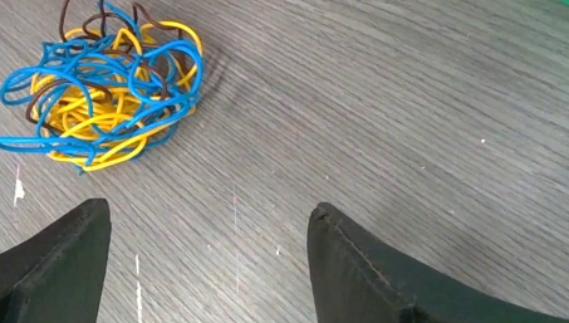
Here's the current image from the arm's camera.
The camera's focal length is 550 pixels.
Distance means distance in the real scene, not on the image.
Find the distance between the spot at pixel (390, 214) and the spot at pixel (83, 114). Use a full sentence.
The spot at pixel (83, 114) lies at a distance from the spot at pixel (390, 214) of about 13.6 centimetres.
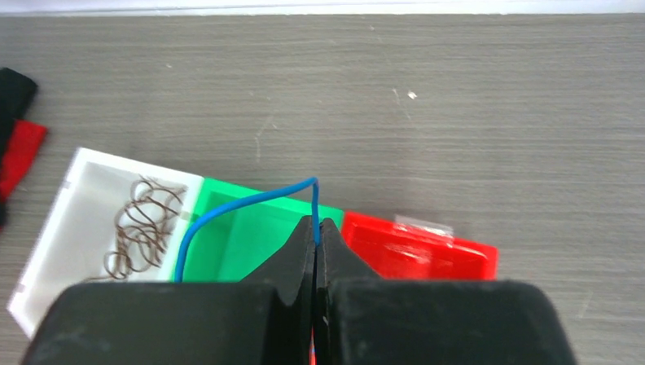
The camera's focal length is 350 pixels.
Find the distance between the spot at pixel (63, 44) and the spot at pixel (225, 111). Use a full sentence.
The spot at pixel (225, 111) lies at a distance from the spot at pixel (63, 44) of about 23.6 centimetres.
